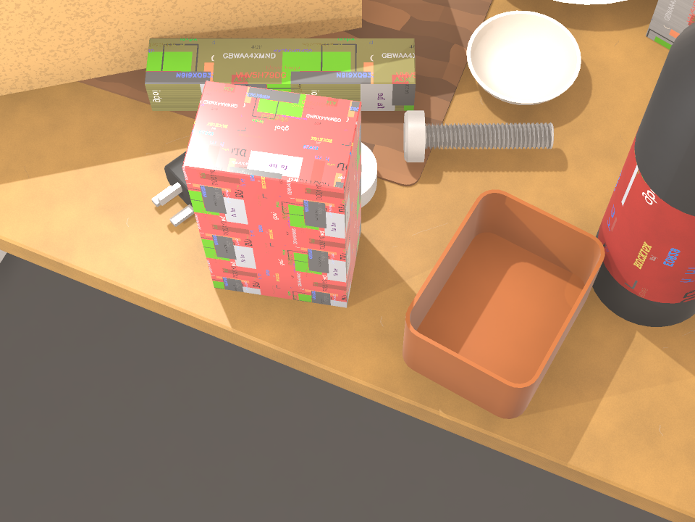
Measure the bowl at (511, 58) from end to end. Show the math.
Actual size: about 8.6 cm
Opposite edges: (467, 58), (580, 58)
Size in pixels = 580 - 467 = 113 px
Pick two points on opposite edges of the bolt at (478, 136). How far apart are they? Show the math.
Actual size: about 11.0 cm
Opposite edges: (404, 136), (553, 136)
Size in pixels = 553 - 404 = 149 px
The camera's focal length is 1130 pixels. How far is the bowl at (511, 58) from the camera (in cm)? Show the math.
Depth = focal length * actual size / size in pixels = 1130 * 8.6 / 113 = 86.0 cm
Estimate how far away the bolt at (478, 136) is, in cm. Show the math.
Depth = focal length * actual size / size in pixels = 1130 * 11.0 / 149 = 83.4 cm
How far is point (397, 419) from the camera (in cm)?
172.2
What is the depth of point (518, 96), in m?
0.874
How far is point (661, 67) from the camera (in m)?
0.890
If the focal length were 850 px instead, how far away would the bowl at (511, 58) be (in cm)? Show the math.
Depth = focal length * actual size / size in pixels = 850 * 8.6 / 113 = 64.7 cm
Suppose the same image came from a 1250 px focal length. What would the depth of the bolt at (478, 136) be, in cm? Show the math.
Depth = focal length * actual size / size in pixels = 1250 * 11.0 / 149 = 92.3 cm
